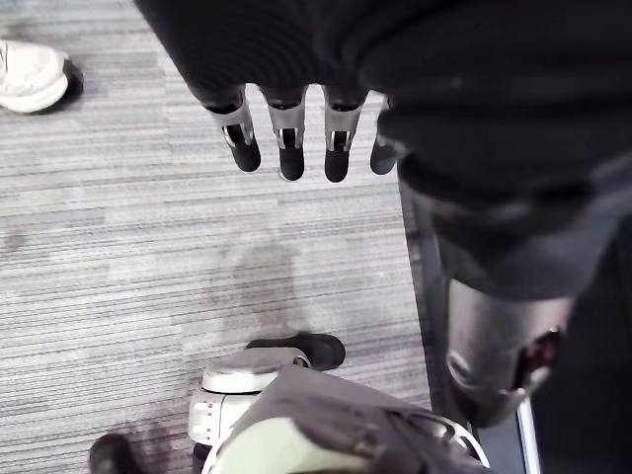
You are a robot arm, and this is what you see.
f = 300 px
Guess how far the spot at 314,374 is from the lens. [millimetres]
225 millimetres
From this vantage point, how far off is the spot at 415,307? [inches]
23.7 inches
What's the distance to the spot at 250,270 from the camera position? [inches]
22.7 inches
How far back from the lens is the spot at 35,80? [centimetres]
55.5 centimetres
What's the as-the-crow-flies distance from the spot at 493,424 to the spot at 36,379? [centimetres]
70.3 centimetres
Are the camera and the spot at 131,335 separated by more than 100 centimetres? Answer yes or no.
no
